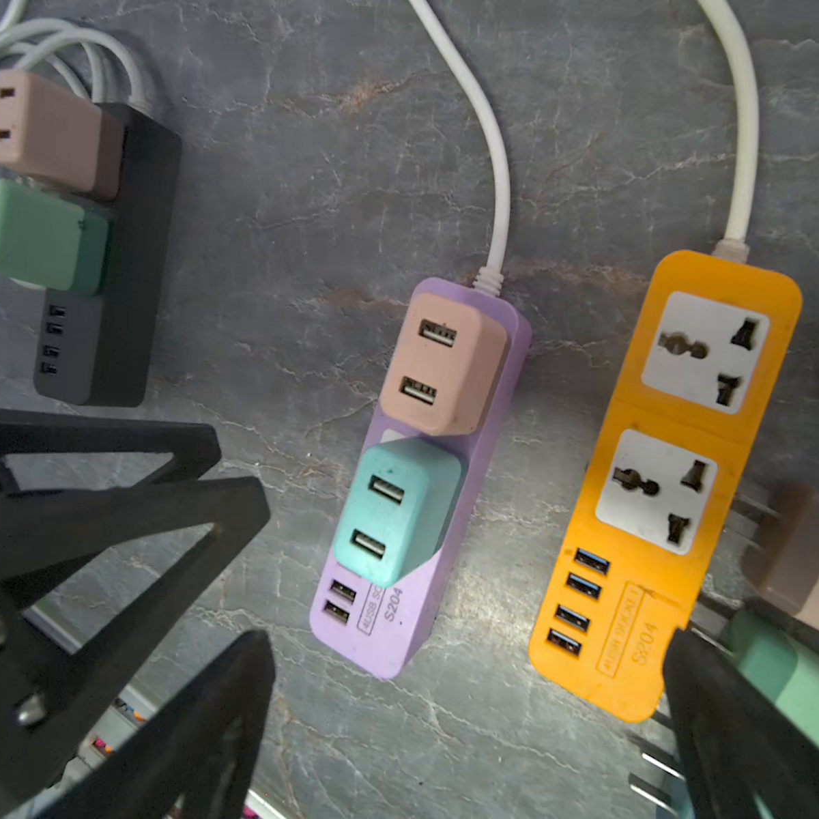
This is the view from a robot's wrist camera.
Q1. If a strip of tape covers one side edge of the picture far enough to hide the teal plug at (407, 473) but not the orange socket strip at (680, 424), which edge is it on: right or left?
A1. left

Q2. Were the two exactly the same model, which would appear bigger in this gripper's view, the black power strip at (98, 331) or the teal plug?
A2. the teal plug

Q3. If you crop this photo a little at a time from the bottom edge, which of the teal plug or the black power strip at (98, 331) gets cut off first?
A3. the teal plug

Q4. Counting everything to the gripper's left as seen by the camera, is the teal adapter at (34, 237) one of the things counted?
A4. yes

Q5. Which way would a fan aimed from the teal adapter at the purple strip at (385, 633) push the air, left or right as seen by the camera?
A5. right

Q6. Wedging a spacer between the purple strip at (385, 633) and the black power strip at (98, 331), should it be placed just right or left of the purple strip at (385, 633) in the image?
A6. left

